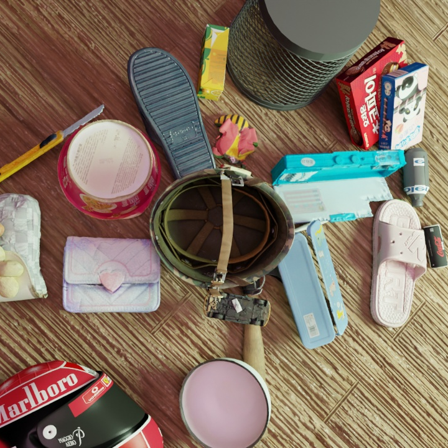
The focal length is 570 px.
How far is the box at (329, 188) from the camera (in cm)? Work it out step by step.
Edges: (270, 171), (406, 163)
Physical size: about 24.3 cm
Apparent size = sqrt((406 - 270)^2 + (171 - 163)^2) = 136 px
Distance from the camera = focal length * physical size / apparent size = 570 * 24.3 / 136 = 101.8 cm
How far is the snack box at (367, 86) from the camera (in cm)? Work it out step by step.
Edges: (393, 37), (353, 144)
Physical size: about 20.8 cm
Apparent size = sqrt((393 - 353)^2 + (144 - 37)^2) = 114 px
Distance from the camera = focal length * physical size / apparent size = 570 * 20.8 / 114 = 104.0 cm
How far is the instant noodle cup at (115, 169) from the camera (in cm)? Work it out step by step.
Edges: (57, 169), (161, 169)
Physical size: about 17.3 cm
Apparent size = 161 - 57 = 104 px
Distance from the camera = focal length * physical size / apparent size = 570 * 17.3 / 104 = 94.8 cm
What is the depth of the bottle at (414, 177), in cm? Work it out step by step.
Edges: (416, 147), (416, 207)
Physical size: about 11.3 cm
Apparent size = 207 - 147 = 60 px
Distance from the camera = focal length * physical size / apparent size = 570 * 11.3 / 60 = 107.3 cm
